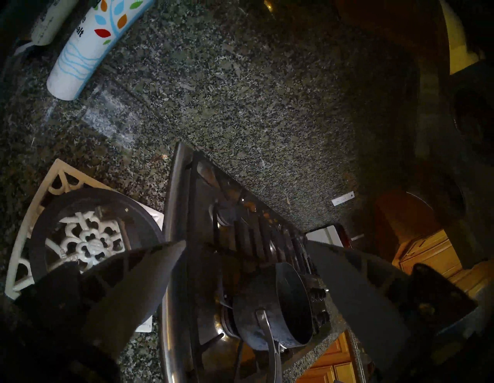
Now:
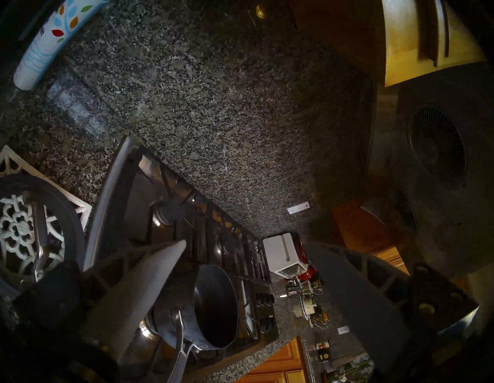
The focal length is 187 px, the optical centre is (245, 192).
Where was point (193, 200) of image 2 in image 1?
[243, 200]
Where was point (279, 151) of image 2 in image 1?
[326, 141]
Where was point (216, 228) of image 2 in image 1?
[267, 226]
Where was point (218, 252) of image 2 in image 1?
[271, 249]
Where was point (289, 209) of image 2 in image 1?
[333, 201]
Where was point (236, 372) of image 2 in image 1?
[301, 367]
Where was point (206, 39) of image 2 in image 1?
[253, 35]
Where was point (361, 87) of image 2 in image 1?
[403, 70]
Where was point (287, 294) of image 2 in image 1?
hidden
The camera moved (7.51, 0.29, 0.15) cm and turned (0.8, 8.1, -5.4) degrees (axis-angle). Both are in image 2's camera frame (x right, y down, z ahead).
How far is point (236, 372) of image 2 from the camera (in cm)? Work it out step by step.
Match in image 1: (301, 367)
Lens distortion: too large to triangulate
Depth ≈ 45.4 cm
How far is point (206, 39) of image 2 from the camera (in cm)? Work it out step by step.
Match in image 1: (253, 35)
Lens distortion: too large to triangulate
Depth ≈ 33.2 cm
